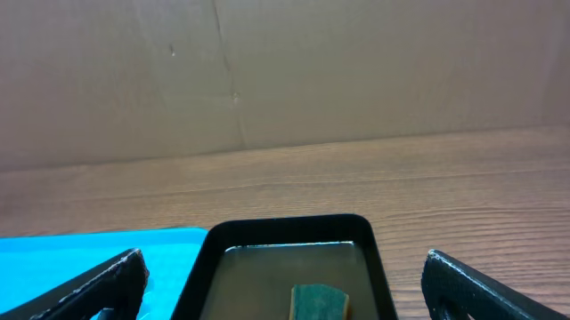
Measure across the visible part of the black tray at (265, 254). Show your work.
Actual size: about 18.8 cm
Edge pixels: (193, 267), (381, 267)
Apparent size = 381 - 193 = 188 px
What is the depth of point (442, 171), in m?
0.469
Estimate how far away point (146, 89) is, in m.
0.604
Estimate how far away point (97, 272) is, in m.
0.074
